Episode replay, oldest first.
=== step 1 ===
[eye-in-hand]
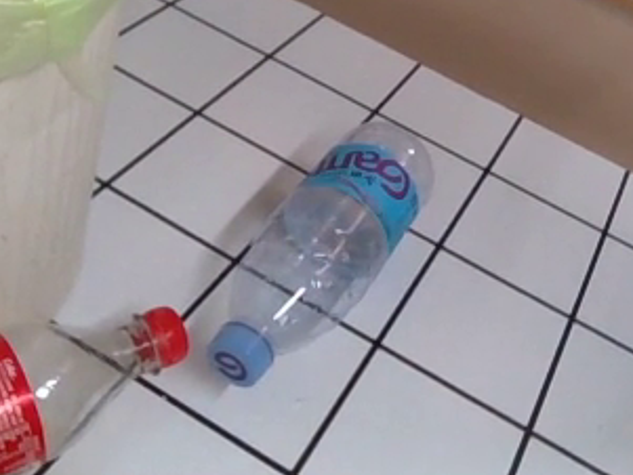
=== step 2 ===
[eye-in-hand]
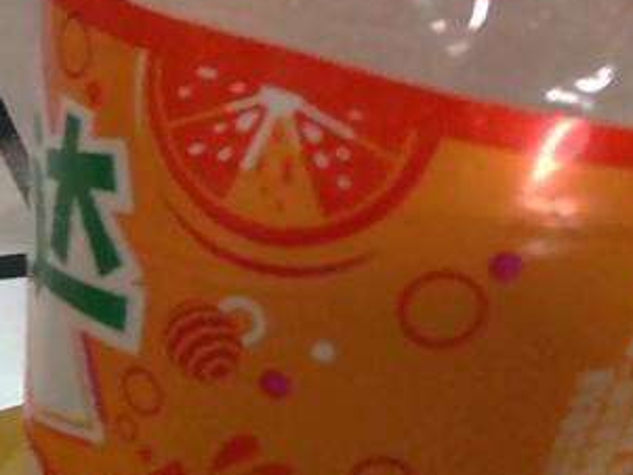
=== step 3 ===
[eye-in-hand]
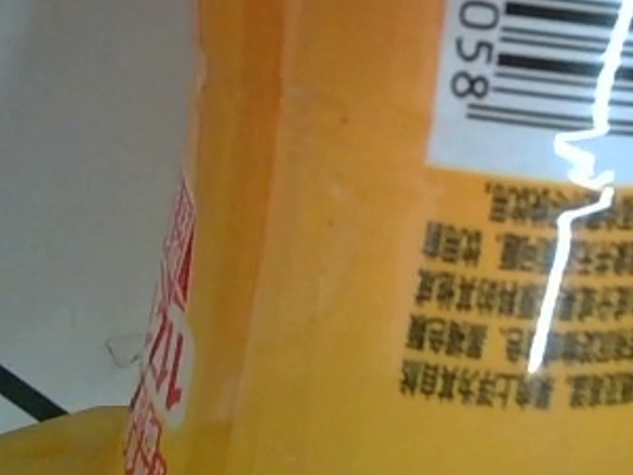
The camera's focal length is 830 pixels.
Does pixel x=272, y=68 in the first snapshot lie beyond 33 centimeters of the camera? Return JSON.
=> {"value": true}
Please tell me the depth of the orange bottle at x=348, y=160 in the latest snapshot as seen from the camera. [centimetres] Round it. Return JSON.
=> {"value_cm": 5}
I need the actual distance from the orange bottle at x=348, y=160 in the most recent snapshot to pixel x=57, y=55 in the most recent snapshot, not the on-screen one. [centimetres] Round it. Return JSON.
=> {"value_cm": 8}
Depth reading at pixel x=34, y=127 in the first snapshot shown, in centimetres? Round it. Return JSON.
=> {"value_cm": 33}
